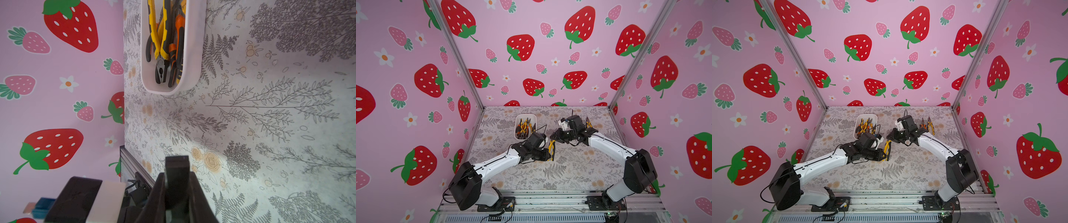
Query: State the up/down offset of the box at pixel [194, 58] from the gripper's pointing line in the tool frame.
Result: The box at pixel [194, 58] is 64 mm up.
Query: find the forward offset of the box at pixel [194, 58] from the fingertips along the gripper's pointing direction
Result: 181 mm ahead.
